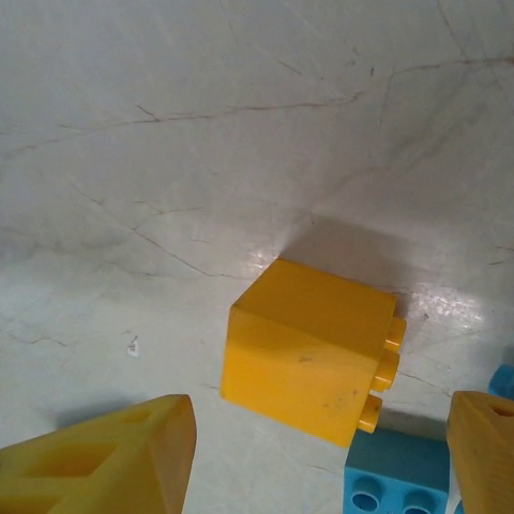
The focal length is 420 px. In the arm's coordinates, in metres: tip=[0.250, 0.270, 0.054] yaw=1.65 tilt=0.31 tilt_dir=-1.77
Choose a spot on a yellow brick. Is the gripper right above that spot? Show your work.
Yellow brick: pixel (308, 347)
Where the gripper would land: (332, 385)
Error right in the picture: about -0.005 m
Error up in the picture: about 0.009 m
Picture right, in the arm's axes = (cos(yaw), sin(yaw)) = (cos(1.65), sin(1.65)) = (-0.079, 0.997)
Picture up, in the arm's axes = (-sin(yaw), cos(yaw)) = (-0.997, -0.079)
Move = error right * picture right + error up * picture up = -0.005 * (-0.079, 0.997) + 0.009 * (-0.997, -0.079) = (-0.009, -0.006) m
New position = tip + move = (0.250, 0.270) + (-0.009, -0.006) = (0.241, 0.264) m
Distance to move = sqrt((-0.009)^2 + (-0.006)^2) = 0.011 m
Lined up (within 0.02 m)? 0.011 < 0.02, so yes
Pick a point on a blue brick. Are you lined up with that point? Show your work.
Blue brick: pixel (398, 475)
Where the gripper would land: (332, 385)
Error right in the picture: about 0.017 m
Error up in the picture: about -0.042 m
Picture right, in the arm's axes = (cos(yaw), sin(yaw)) = (cos(1.65), sin(1.65)) = (-0.079, 0.997)
Picture up, in the arm's axes = (-sin(yaw), cos(yaw)) = (-0.997, -0.079)
Move = error right * picture right + error up * picture up = 0.017 * (-0.079, 0.997) + (-0.042) * (-0.997, -0.079) = (0.041, 0.020) m
New position = tip + move = (0.250, 0.270) + (0.041, 0.020) = (0.291, 0.290) m
Distance to move = sqrt(0.041^2 + 0.020^2) = 0.046 m
Lined up (within 0.02 m)? 0.046 >= 0.02, so no
